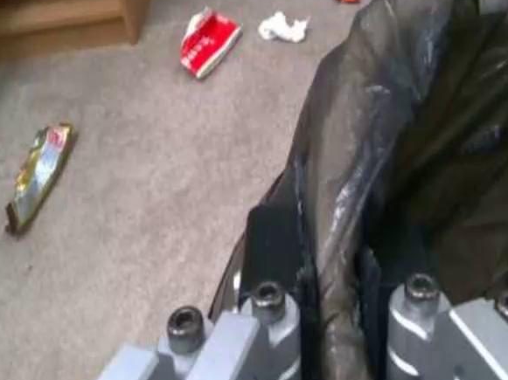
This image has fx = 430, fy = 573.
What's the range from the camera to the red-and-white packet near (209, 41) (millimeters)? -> 949 mm
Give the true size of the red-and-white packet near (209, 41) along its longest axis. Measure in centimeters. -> 14.9 cm
